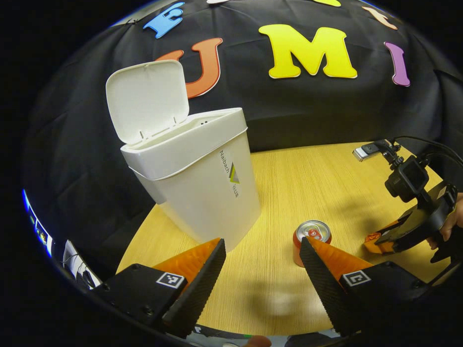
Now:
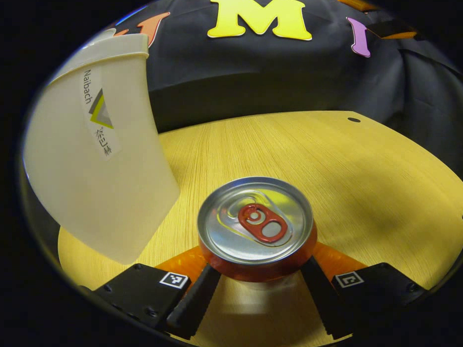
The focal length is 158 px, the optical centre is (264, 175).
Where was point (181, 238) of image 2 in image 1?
[264, 237]
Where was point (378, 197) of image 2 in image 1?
hidden
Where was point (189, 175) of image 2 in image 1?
[265, 199]
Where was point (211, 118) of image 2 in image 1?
[276, 147]
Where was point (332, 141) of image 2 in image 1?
[366, 178]
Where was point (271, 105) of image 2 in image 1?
[324, 138]
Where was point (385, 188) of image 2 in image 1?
[392, 220]
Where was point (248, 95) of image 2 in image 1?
[306, 130]
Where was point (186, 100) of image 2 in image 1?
[256, 132]
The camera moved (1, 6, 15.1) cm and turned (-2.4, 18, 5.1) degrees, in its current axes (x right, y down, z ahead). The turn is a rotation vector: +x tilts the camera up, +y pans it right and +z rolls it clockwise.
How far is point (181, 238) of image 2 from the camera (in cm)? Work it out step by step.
Same point in image 1: (264, 237)
Lens distortion: too large to triangulate
Depth by eye ≈ 15.6 cm
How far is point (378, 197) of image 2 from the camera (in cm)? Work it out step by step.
Same point in image 1: hidden, so can't triangulate
Depth by eye ≈ 19.7 cm
